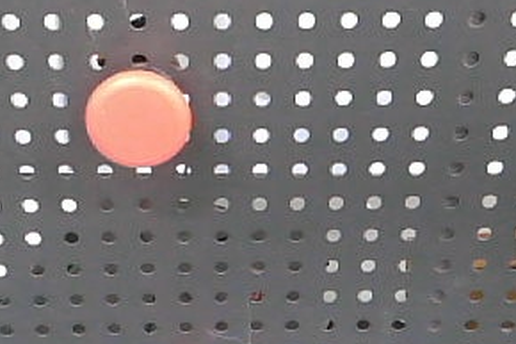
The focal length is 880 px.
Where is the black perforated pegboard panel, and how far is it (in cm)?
(72, 164), 35.3 cm
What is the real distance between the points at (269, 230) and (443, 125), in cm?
8.3
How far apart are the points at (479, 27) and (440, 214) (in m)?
0.081
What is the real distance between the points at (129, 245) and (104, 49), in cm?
8.7
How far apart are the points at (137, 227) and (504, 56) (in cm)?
16.1
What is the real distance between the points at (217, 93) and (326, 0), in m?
0.054
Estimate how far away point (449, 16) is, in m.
0.327
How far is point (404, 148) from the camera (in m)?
0.349
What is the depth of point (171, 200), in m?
0.362
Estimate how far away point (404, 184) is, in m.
0.357
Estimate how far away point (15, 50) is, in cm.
32.9
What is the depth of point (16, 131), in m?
0.344
